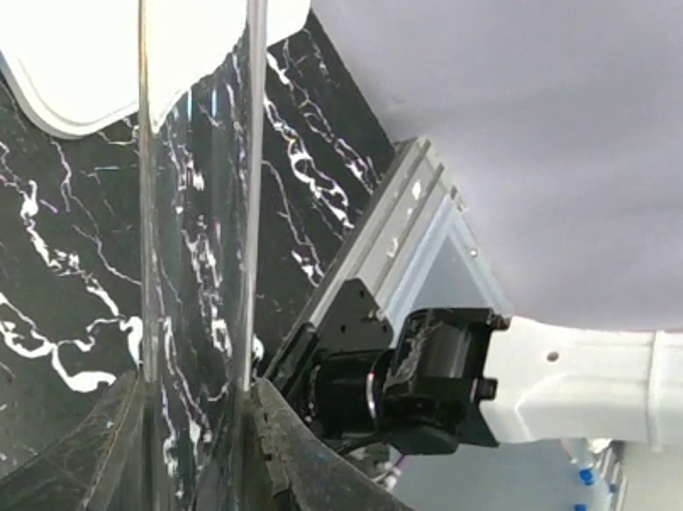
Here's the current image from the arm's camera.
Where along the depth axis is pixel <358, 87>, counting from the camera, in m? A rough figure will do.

0.68

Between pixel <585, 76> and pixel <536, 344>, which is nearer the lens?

pixel <536, 344>

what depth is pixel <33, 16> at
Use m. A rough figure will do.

0.40

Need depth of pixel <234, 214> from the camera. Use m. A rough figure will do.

0.10

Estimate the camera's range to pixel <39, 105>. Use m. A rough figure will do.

0.39

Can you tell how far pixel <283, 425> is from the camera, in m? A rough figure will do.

0.11

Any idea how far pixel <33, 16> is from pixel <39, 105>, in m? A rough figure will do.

0.05

